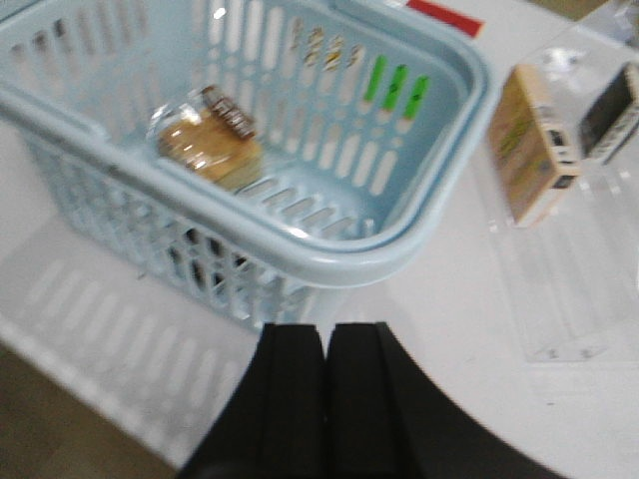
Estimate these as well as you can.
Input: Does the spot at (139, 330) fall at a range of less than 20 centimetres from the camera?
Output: no
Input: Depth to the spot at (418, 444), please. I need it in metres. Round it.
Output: From where the picture was taken, the spot at (418, 444) is about 0.07 metres away.
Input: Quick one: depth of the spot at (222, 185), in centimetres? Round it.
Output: The distance between the lens and the spot at (222, 185) is 43 centimetres.
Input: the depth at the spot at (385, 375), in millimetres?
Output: The spot at (385, 375) has a depth from the camera of 92 millimetres.
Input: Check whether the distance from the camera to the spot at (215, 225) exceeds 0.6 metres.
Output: no
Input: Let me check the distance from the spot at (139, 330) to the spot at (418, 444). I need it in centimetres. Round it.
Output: The direct distance between the spot at (139, 330) and the spot at (418, 444) works out to 36 centimetres.
